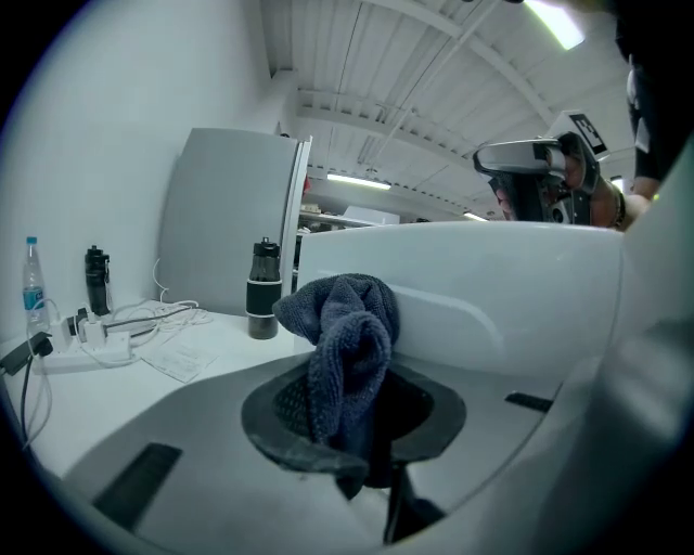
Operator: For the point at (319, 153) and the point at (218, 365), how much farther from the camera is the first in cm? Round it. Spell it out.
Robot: two hundred thirty-seven centimetres
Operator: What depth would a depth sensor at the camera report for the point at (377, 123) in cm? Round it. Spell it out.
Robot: one hundred seventy-one centimetres
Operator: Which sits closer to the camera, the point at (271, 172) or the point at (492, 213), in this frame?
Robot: the point at (271, 172)
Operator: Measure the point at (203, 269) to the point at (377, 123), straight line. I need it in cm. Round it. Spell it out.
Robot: two hundred forty-seven centimetres
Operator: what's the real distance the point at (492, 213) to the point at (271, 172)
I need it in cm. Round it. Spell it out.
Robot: four hundred sixty centimetres
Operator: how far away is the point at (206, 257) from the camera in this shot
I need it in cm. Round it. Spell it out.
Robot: fifty centimetres
